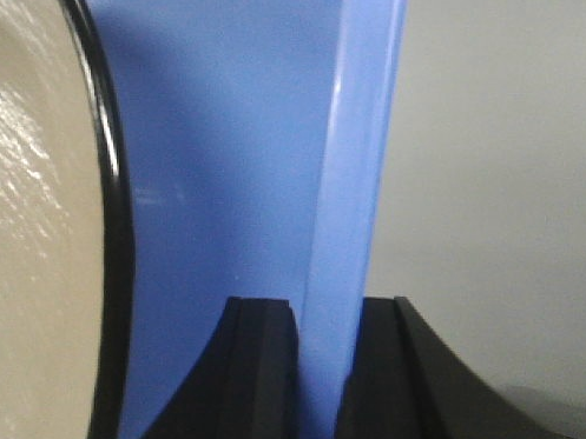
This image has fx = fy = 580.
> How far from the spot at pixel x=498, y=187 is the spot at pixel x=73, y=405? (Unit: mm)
Looks like 923 millimeters.
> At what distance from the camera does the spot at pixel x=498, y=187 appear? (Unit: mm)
Maybe 969 millimeters.
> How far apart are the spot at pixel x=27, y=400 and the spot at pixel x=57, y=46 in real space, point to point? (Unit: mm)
My estimate is 92 millimeters.
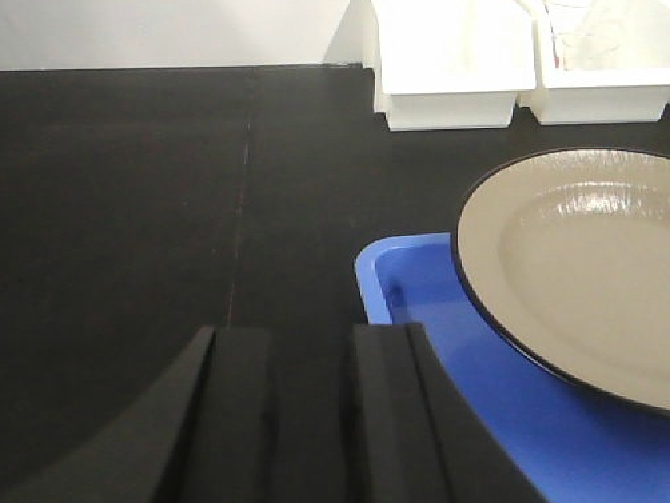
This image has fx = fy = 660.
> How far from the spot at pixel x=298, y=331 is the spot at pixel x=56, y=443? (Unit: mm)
Looks like 161 millimeters.
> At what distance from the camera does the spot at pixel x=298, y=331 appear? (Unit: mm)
Maybe 454 millimeters.
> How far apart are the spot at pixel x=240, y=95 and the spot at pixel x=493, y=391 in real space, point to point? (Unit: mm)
My estimate is 489 millimeters.
